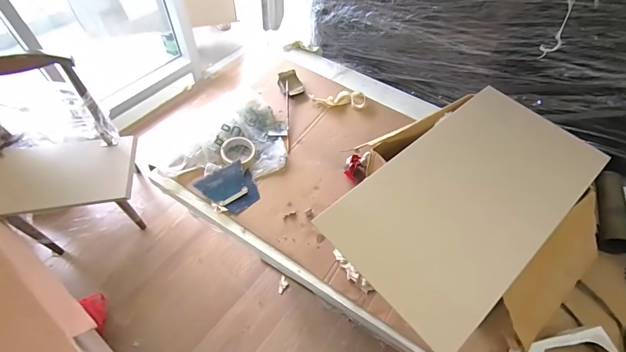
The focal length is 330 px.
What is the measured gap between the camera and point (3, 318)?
1122mm

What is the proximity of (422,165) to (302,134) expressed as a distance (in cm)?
40.7

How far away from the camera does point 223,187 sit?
87.5cm

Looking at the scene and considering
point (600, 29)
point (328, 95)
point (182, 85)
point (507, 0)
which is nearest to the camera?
point (600, 29)

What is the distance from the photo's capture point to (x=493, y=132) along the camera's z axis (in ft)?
2.56

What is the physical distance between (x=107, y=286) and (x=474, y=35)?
180.0 cm

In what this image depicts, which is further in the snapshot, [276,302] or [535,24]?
[276,302]

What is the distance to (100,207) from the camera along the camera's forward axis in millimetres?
1502

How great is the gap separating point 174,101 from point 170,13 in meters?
0.52

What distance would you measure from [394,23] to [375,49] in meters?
0.13

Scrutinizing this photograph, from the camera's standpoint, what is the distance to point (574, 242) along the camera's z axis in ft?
2.17

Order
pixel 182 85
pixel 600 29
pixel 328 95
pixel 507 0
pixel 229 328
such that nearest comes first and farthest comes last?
pixel 600 29 → pixel 507 0 → pixel 328 95 → pixel 229 328 → pixel 182 85

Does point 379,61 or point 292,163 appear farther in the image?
point 379,61

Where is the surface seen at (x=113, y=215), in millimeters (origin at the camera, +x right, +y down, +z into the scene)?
(-931, 185, 1536)

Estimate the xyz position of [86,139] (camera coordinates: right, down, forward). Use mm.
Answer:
(-979, -159, 1421)

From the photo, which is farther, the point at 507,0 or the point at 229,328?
the point at 229,328

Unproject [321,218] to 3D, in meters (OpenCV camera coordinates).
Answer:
(0.015, 0.079, 0.613)

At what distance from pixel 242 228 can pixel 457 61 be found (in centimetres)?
79.1

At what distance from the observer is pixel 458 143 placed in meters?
0.76

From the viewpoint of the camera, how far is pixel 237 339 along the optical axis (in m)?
1.34

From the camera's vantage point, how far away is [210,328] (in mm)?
1364

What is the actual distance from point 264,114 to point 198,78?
1.52 meters

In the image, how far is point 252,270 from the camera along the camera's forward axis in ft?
4.87
